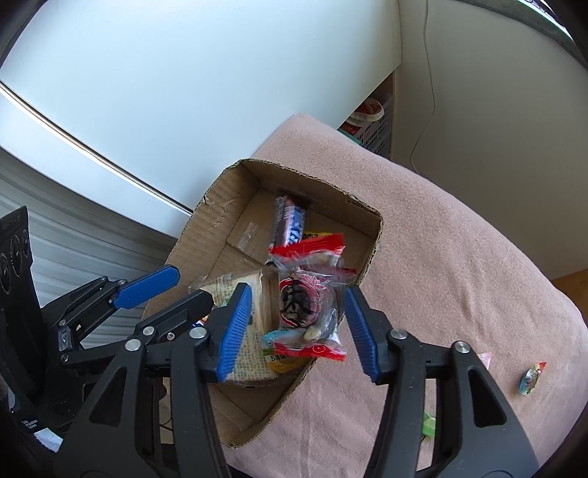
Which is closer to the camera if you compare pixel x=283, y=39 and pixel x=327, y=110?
Pixel x=283, y=39
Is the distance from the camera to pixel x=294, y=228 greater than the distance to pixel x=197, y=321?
Yes
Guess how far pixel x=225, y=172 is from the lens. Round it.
22cm
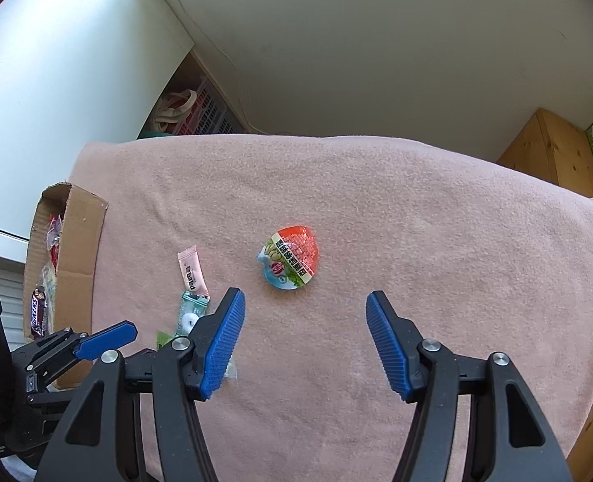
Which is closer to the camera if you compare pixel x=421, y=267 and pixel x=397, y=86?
Pixel x=421, y=267
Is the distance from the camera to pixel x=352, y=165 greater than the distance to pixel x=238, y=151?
No
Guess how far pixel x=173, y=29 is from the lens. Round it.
42cm
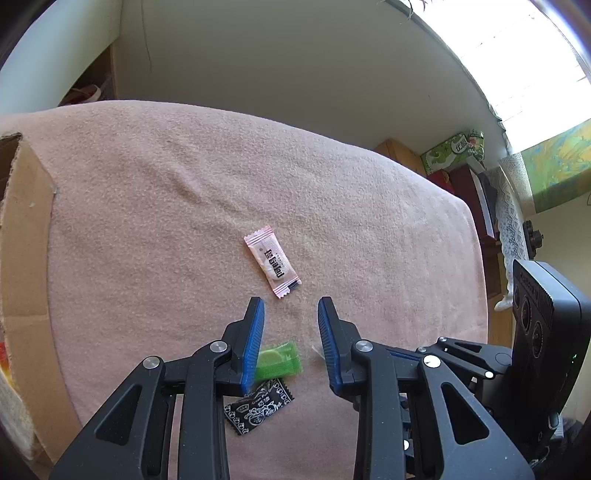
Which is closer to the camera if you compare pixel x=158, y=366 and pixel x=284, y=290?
Pixel x=158, y=366
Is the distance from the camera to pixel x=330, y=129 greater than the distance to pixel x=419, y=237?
Yes
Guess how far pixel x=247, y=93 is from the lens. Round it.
54cm
